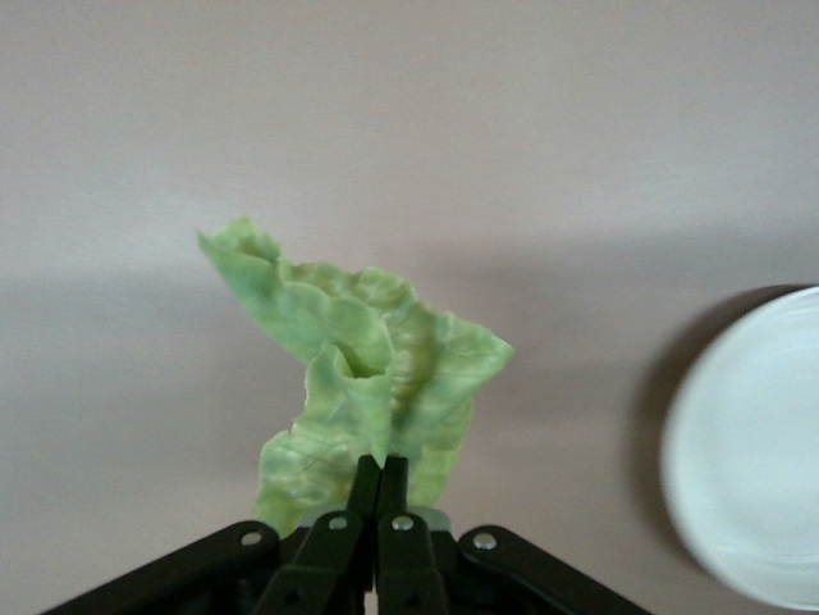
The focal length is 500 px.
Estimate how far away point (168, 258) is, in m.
0.289
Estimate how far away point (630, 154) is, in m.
0.282
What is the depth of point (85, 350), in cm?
29.6
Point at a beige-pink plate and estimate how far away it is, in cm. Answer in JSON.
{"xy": [754, 449], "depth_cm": 29.3}
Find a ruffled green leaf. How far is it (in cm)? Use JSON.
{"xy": [364, 373], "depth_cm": 16.4}
